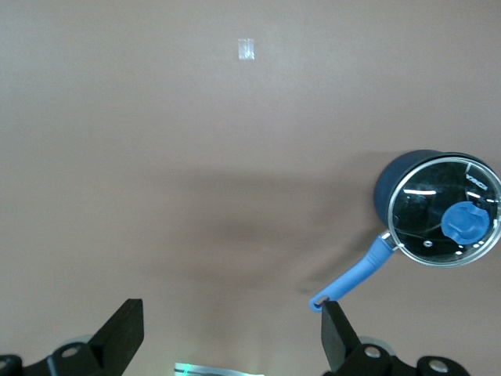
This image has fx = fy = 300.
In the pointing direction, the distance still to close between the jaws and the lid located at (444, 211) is 0.274 meters.
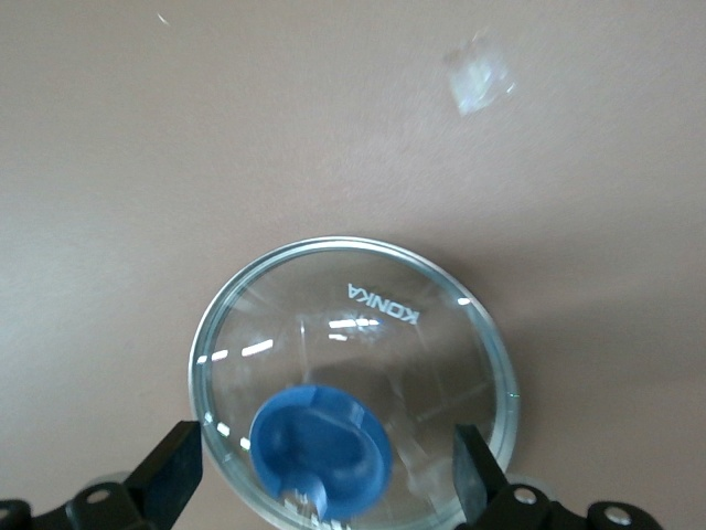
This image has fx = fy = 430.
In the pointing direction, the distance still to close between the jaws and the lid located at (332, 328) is 0.061 meters.
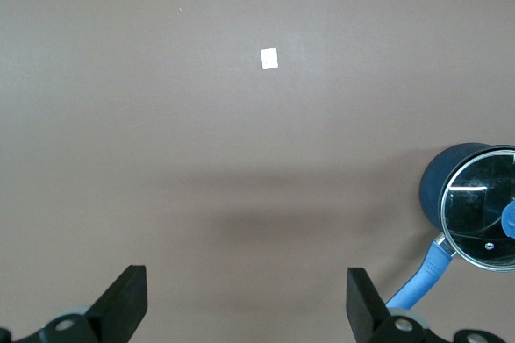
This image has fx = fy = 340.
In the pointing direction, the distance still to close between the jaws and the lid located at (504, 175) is 0.295 meters.
